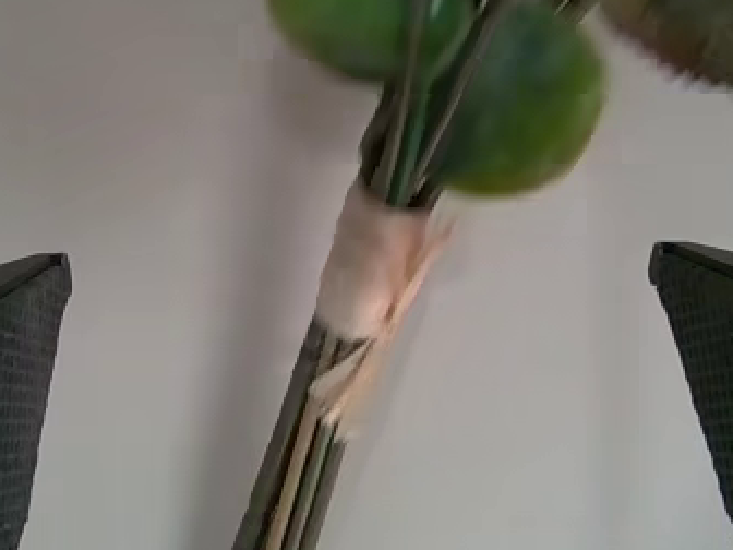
Estimate depth: pixel (489, 136). Report lengths in inches.

4.7 inches.

7 inches: is pixel (18, 529) farther than that from the camera?

No.

Checking: how far is pixel (590, 535) from my camera right now, in inches?

7.4 inches.

distance camera pixel (380, 9)
Report lengths in inches.

4.5 inches.

I want to know how far pixel (243, 389) is from the camera. Report lengths in inches.

7.3 inches.

